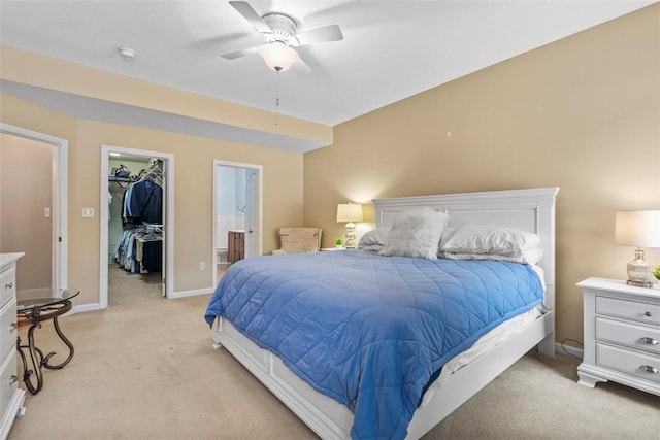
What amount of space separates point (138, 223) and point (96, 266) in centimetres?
306

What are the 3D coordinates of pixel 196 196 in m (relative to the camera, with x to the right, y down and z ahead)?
(-1.96, -0.35, 4.51)

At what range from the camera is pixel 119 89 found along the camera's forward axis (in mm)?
3166

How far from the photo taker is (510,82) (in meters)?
2.91

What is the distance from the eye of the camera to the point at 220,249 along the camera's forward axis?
25.4 feet

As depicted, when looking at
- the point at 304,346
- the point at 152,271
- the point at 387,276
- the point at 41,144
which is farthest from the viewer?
the point at 152,271

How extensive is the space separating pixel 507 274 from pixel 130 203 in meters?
6.55

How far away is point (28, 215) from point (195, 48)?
3.41m

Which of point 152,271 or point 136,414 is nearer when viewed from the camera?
point 136,414

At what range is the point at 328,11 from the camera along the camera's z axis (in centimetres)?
225

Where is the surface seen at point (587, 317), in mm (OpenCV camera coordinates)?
(1785, 680, 2129)

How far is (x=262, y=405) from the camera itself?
1850 mm

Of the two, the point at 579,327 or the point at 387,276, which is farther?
the point at 579,327

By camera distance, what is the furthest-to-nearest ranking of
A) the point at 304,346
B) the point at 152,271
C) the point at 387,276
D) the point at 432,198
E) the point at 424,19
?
the point at 152,271 > the point at 432,198 > the point at 424,19 > the point at 387,276 > the point at 304,346

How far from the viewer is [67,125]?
3.53m

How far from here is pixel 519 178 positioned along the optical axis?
288 centimetres

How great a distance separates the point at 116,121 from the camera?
376 centimetres

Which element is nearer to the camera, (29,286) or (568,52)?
(568,52)

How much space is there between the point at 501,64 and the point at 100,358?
14.4 ft

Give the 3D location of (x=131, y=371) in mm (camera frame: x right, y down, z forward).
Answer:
(-1455, 1111, 2250)

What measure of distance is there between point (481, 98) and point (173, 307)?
4281 millimetres

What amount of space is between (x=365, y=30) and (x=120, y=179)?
5.98 m

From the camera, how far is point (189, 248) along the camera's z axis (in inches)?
175
